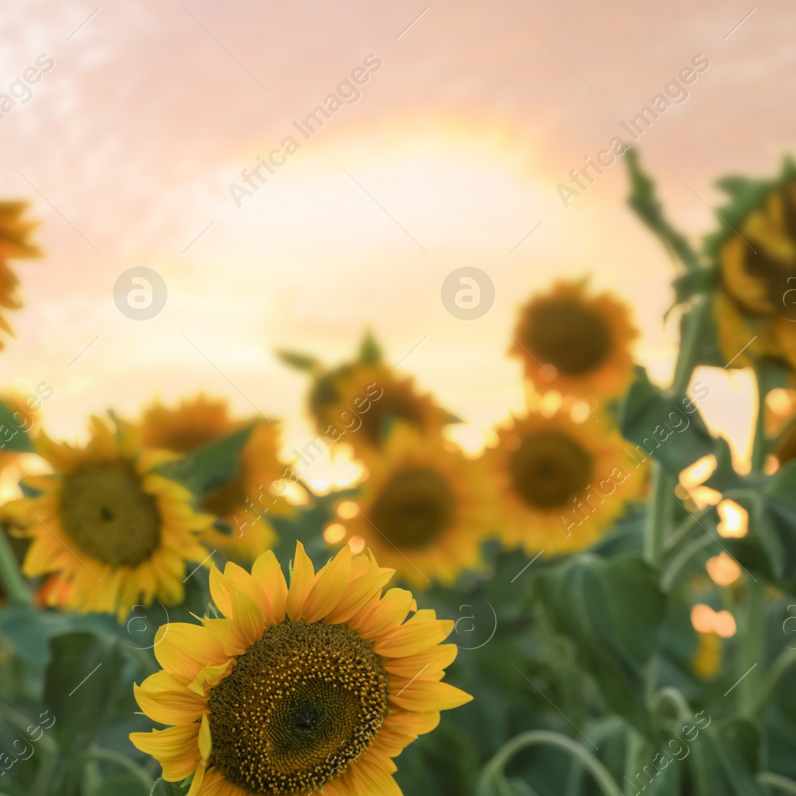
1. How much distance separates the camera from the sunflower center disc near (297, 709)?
72.0 cm
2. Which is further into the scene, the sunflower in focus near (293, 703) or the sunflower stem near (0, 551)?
the sunflower stem
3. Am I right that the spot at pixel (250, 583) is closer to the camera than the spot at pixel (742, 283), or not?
yes
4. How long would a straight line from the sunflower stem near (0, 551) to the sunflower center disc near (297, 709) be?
55.2 cm
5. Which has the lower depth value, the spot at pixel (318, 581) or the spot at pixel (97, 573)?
the spot at pixel (318, 581)
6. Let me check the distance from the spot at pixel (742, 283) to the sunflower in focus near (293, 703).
55.5 cm
